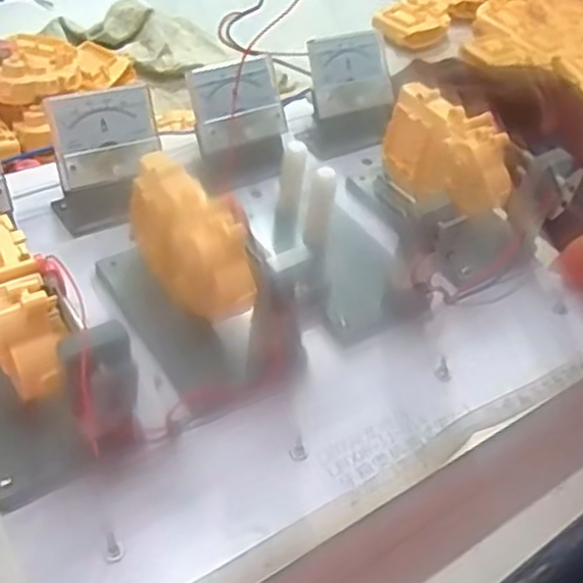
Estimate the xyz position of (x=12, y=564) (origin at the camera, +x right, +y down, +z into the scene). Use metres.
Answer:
(-0.114, 0.111, 0.294)

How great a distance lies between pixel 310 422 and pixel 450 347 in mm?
100

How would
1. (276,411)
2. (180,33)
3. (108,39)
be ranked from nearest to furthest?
(276,411), (108,39), (180,33)

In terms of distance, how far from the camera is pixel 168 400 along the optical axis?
0.361m

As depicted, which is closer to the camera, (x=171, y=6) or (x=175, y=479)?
(x=175, y=479)

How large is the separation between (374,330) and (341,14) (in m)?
0.614

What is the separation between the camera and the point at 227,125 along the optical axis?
1.561 feet

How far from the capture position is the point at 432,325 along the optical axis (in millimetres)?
424

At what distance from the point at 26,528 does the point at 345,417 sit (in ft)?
0.521

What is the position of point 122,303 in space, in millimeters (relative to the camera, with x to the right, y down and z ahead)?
(-97, 7, 409)

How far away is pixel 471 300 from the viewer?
1.456 feet

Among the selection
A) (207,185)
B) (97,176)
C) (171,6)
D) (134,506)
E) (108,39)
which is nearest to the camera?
(134,506)

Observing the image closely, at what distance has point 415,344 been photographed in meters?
0.410

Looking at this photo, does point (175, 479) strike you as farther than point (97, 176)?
No

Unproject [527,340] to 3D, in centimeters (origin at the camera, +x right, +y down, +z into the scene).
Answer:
(13.8, 2.9, 42.9)

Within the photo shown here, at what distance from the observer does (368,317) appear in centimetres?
41.5

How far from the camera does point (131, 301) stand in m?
0.410

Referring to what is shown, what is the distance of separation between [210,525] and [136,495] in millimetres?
35

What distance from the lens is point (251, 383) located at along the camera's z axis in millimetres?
375

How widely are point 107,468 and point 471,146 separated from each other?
10.86 inches

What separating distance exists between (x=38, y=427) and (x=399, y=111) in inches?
11.66

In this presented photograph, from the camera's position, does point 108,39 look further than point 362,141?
Yes

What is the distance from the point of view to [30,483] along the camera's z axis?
1.027 ft
